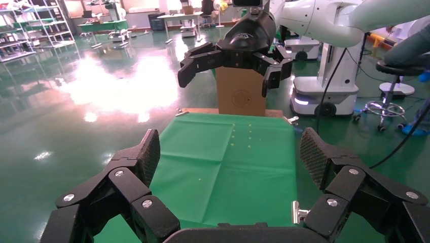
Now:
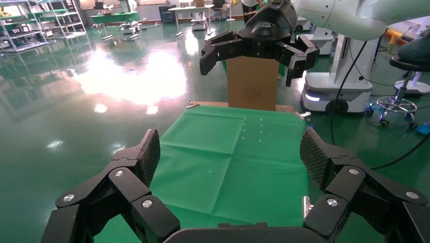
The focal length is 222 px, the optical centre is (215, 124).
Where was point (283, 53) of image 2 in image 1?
[260, 64]
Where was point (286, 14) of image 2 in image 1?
[264, 25]
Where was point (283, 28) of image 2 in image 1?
[261, 39]
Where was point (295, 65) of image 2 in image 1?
[271, 76]
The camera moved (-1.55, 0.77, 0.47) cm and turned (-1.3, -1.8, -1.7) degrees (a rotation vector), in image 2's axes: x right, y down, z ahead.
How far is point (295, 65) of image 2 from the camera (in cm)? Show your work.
In image 1: (271, 76)
Lens distortion: small
Without the rotation = (271, 76) rotated by (1.3, 1.8, 1.7) degrees = (280, 72)
Disparity in x = 280 − 295 = -15 px
Pixels from centre = 280 − 215 = 65 px
Depth = (focal length × move right − pixels from centre × move ahead) ÷ disparity = (222 × (-1.55) − 65 × 0.47) ÷ (-15) = (-344.1 − 30.55) ÷ (-15) = -374.65 ÷ (-15) = 25.0 cm
